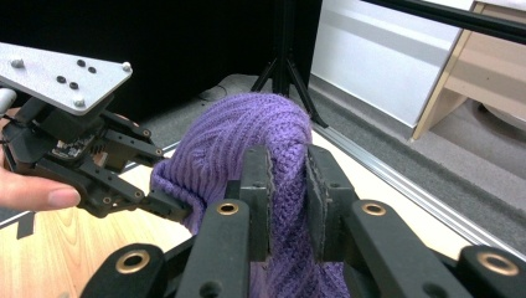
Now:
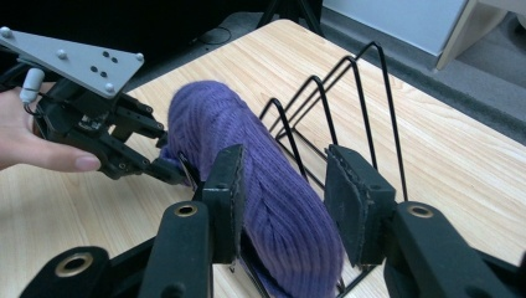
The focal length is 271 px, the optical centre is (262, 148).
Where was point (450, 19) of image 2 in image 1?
[422, 98]
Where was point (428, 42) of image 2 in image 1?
[405, 115]
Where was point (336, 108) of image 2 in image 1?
hidden
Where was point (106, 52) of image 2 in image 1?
moved
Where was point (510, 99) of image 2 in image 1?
[478, 172]
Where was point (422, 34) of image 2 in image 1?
[399, 107]
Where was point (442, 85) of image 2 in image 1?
[418, 154]
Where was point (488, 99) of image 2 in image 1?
[459, 170]
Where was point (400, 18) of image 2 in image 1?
[379, 91]
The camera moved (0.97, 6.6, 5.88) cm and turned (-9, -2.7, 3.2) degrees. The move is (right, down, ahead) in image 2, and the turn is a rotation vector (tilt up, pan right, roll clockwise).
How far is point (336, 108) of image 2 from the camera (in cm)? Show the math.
Match in image 1: hidden, so can't triangulate
Depth by eye ~ 39.7 cm
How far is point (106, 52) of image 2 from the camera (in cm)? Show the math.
Match in image 1: it moved, so can't triangulate
Depth by eye ~ 21.1 cm
